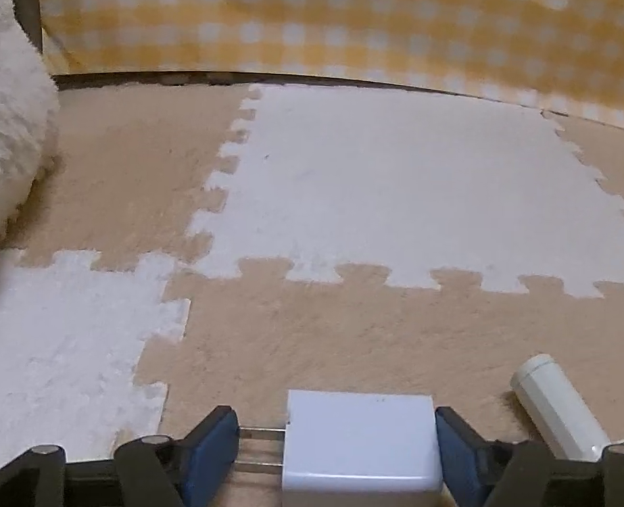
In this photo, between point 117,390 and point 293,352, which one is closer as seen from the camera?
point 117,390

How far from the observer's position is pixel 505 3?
0.397 metres

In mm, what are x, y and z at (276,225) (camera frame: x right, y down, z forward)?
(-19, -15, 268)

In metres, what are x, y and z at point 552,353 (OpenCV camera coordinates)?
(0.105, 0.042, 0.200)

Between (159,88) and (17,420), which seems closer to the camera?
(17,420)

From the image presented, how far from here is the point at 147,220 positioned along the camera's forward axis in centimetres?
26.6

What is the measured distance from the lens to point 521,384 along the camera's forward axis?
17.0 cm

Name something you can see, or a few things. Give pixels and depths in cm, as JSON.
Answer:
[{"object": "small white plastic plug block", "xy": [360, 451], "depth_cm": 13.4}, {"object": "white plastic tube", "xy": [554, 404], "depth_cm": 15.6}]

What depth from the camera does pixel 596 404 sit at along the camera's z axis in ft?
0.579

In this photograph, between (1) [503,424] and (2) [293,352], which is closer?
(1) [503,424]

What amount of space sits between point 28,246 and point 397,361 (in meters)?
0.199

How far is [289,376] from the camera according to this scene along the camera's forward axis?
18.6 centimetres

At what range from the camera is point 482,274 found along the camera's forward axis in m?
0.243

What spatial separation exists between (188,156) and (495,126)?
0.262 metres

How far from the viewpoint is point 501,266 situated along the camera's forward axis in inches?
9.82

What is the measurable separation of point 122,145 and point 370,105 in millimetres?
211

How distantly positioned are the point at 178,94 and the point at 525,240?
0.324 m

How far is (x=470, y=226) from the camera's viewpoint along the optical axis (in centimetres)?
27.8
